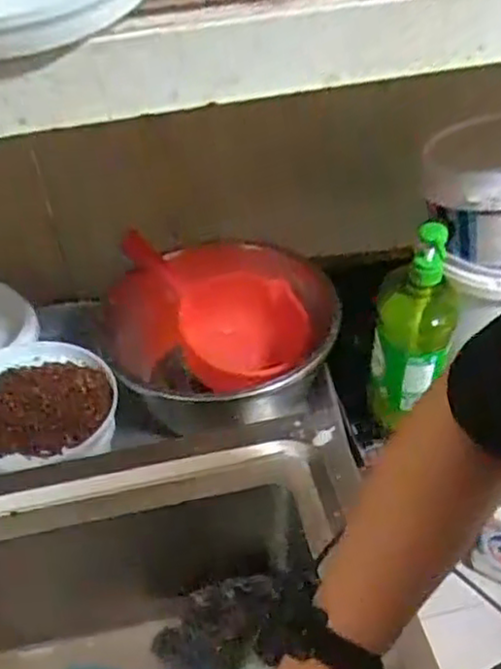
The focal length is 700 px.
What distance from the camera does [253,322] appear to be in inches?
42.53

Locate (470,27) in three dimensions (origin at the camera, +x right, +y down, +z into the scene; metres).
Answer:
(0.152, -0.203, 0.548)

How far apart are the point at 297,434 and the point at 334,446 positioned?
4.2 centimetres

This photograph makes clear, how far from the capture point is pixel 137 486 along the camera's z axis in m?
0.70

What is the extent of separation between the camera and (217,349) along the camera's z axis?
1.09 metres

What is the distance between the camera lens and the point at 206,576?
30.03 inches

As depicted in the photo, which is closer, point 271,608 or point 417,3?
point 417,3

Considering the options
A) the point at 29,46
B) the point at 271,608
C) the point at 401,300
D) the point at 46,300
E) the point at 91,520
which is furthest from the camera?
the point at 46,300

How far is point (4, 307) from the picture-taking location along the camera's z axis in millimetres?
1063

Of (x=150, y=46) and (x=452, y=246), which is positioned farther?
(x=452, y=246)

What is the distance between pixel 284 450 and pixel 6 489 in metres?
0.29

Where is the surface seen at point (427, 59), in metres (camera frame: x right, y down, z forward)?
(0.125, -0.184, 0.551)

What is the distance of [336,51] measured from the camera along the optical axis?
530 millimetres

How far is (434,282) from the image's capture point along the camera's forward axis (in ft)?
2.77

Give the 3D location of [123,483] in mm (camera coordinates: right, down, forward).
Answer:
(-129, 154, 699)

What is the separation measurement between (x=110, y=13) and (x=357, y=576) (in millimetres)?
386

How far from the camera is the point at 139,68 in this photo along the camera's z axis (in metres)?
0.50

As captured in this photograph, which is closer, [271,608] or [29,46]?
[29,46]

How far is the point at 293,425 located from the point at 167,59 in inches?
14.60

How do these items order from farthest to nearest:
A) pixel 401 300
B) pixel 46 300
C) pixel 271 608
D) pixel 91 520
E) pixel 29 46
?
pixel 46 300
pixel 401 300
pixel 271 608
pixel 91 520
pixel 29 46

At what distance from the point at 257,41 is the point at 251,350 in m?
0.63

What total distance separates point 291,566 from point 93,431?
276mm

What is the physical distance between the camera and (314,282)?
102.8cm
